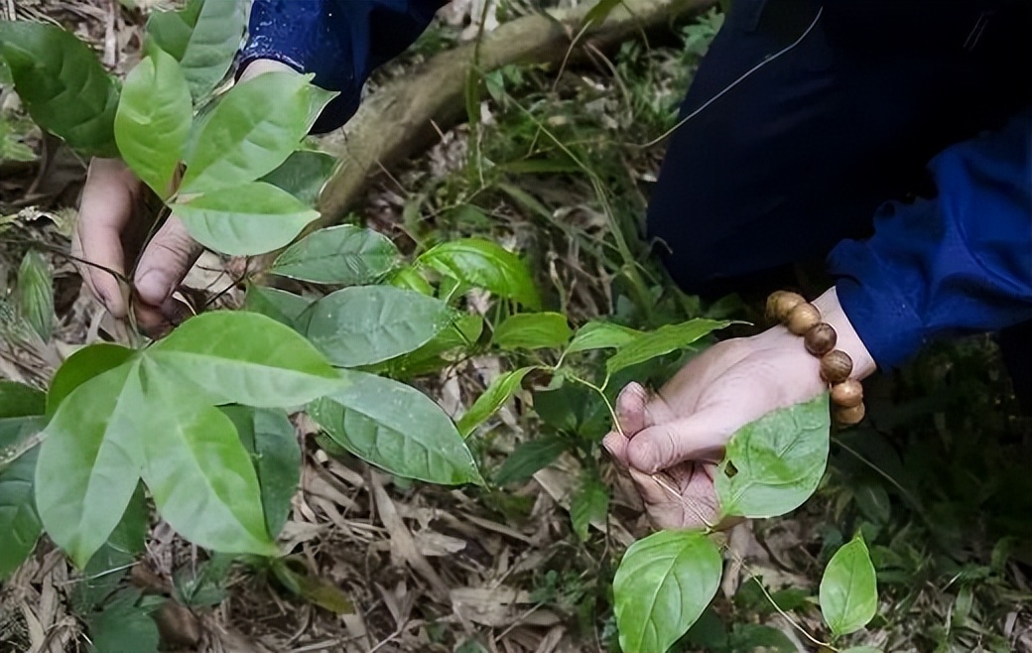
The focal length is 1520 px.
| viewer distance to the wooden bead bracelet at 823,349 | 72.0 centimeters |
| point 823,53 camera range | 84.0 centimeters |
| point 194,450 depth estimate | 45.7 centimeters |
